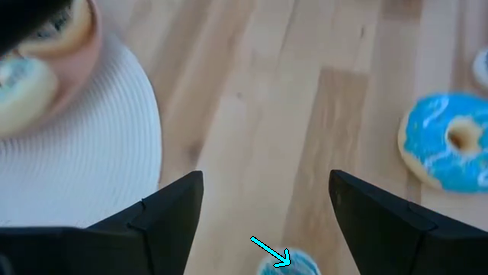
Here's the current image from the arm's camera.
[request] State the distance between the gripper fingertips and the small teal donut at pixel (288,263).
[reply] 10.6cm.
